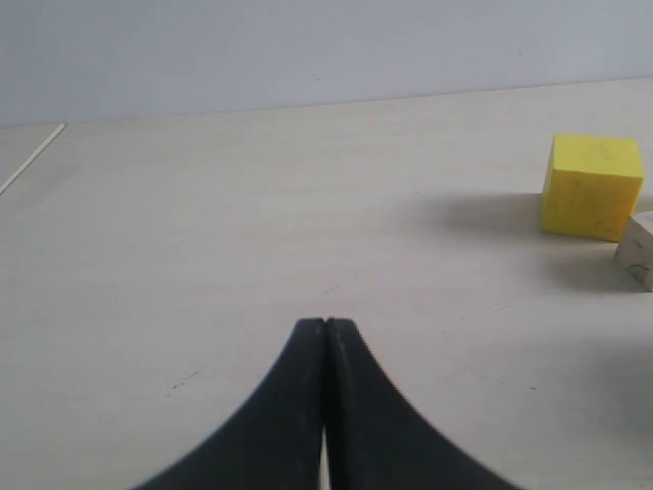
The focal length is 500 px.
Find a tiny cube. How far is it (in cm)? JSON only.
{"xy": [595, 173], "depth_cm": 36.8}
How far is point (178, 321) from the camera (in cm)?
36.5
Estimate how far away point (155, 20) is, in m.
0.600
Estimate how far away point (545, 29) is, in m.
0.605
